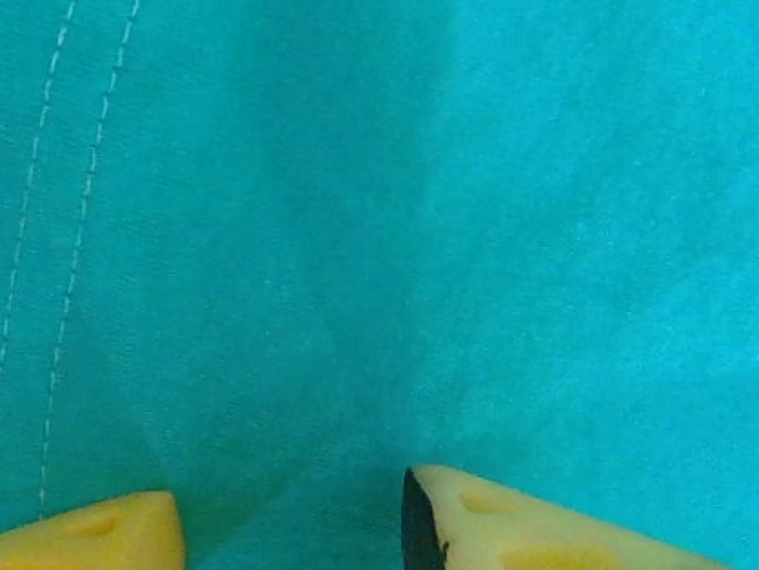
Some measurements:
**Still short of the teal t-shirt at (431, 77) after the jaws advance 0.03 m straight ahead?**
no

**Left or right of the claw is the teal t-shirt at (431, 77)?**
right

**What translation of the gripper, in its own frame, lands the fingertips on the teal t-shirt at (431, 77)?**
0.017 m right, 0.053 m up, 0.015 m forward

